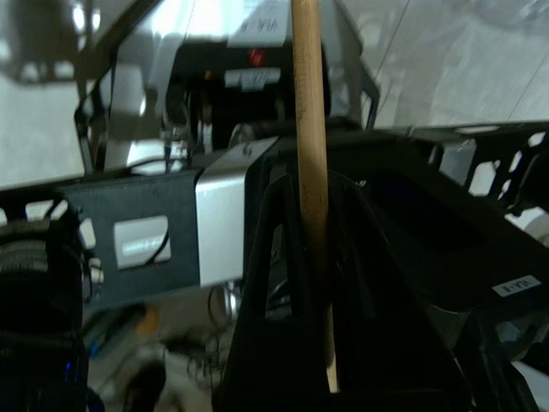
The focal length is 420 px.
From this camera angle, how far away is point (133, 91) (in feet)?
2.171

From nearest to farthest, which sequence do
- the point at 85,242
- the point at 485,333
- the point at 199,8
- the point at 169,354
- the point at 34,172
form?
the point at 485,333 < the point at 85,242 < the point at 199,8 < the point at 34,172 < the point at 169,354

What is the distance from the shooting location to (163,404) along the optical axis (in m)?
1.470

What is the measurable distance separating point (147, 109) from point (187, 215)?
327 millimetres

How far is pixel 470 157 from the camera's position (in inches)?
20.75

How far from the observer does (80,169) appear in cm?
94.8

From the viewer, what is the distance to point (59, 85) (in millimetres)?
835

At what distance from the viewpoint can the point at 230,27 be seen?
2.149ft

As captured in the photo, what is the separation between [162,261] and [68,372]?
157 mm

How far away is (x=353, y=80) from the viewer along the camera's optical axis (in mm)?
787

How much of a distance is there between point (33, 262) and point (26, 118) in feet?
2.091

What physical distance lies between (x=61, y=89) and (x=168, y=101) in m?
0.285

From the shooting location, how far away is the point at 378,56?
1.063 m

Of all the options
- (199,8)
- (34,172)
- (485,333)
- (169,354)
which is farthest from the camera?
(169,354)

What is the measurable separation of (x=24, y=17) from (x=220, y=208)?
0.617 metres

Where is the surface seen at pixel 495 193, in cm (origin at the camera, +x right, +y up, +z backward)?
(32.3, 1.9, -61.3)

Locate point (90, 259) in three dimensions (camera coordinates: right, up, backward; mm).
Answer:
(-180, -52, -411)

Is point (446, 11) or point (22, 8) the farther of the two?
point (446, 11)

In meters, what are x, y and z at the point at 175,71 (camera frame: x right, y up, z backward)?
(-0.158, 0.211, -0.663)

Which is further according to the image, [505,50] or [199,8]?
[505,50]

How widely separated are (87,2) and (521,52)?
1145 millimetres

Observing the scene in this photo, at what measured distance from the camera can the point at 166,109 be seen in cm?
71.3
